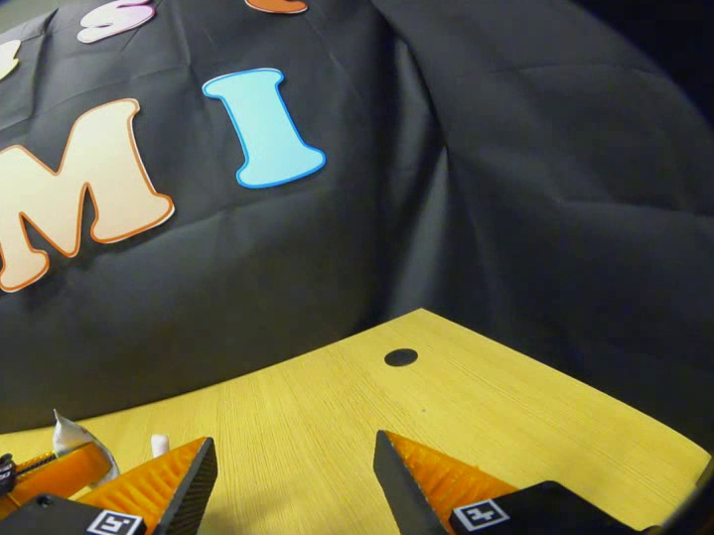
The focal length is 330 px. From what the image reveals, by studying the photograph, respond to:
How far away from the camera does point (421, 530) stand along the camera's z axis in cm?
6.6

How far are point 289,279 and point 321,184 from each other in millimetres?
203

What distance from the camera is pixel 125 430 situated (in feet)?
1.116

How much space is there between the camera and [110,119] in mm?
380

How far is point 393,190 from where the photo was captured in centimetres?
63.4

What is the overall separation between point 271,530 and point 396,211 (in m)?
0.614

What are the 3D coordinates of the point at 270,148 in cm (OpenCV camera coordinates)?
(-14.2, -24.6, 52.0)

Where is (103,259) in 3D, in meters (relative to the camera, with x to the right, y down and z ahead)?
(-0.396, -0.029, 0.389)

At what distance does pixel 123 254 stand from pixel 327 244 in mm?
347

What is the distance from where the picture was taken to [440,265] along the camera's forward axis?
2.176ft

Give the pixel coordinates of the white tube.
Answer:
[76, 437]

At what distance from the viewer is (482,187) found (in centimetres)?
63.0

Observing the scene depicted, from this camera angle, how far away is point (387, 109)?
24.34 inches

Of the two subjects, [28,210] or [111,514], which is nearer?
[111,514]

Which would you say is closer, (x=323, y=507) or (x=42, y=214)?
(x=323, y=507)

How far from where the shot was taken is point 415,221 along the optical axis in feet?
2.147

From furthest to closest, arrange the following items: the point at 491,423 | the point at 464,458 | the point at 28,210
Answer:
1. the point at 28,210
2. the point at 491,423
3. the point at 464,458

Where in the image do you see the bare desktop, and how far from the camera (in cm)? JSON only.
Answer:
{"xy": [448, 397], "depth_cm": 32.8}

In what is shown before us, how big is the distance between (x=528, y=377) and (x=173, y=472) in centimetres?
37.0
